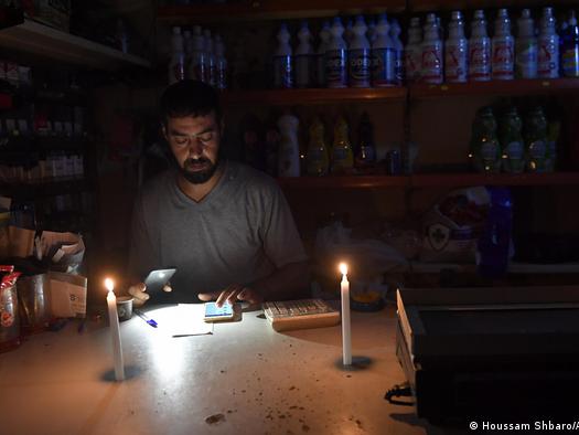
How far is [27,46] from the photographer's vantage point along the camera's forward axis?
2213mm

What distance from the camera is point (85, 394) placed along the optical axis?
1112 millimetres

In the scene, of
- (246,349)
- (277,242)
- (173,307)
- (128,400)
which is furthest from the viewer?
(277,242)

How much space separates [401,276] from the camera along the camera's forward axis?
2.55 meters

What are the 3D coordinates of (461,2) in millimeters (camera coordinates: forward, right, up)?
(2519, 793, 987)

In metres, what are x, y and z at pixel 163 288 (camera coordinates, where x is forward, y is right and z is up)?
(1.73, -0.39, -0.22)

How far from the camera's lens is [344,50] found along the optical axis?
251 cm

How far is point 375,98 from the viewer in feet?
8.49

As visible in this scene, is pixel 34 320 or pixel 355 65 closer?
pixel 34 320

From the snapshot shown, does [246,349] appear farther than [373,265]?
No

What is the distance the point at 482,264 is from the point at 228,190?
4.04 ft

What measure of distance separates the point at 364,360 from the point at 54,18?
67.7 inches

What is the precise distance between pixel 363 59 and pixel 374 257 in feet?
2.97

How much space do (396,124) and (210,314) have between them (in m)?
1.75

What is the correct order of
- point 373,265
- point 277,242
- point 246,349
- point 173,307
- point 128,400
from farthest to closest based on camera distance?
point 373,265
point 277,242
point 173,307
point 246,349
point 128,400

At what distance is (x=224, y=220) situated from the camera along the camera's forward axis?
7.10 ft

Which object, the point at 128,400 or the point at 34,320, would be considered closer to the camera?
the point at 128,400

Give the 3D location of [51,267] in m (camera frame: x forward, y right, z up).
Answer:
(1.57, -0.68, -0.14)

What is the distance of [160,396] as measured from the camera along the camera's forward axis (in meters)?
1.08

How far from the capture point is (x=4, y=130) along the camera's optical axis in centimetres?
219

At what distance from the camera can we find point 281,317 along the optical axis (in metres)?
1.43

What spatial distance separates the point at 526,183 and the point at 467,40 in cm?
71

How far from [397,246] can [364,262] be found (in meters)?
0.21
